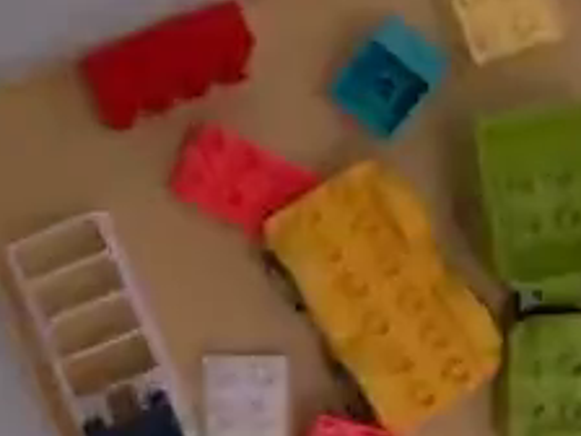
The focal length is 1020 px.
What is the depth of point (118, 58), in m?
0.38
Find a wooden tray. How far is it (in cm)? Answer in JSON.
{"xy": [42, 159], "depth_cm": 40.2}
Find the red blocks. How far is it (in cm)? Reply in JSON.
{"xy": [242, 177], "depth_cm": 39.6}
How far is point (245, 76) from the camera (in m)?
0.40
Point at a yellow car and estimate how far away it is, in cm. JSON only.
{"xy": [387, 294], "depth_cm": 38.2}
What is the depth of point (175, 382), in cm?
38.9
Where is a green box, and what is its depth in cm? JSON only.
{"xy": [569, 190], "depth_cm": 39.0}
